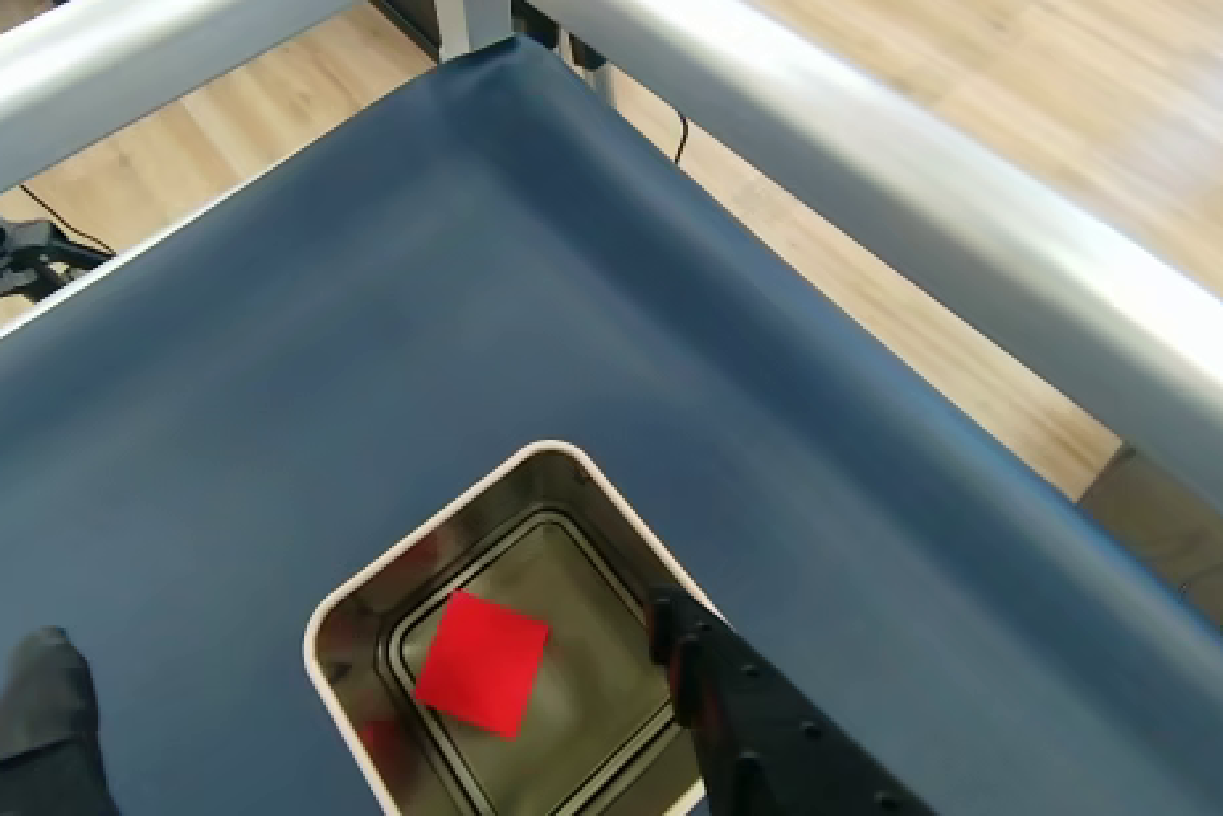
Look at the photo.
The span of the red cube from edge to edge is 1.2 in.
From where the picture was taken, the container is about 7.6 in away.
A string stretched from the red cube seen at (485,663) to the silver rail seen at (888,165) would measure 7.0 in.
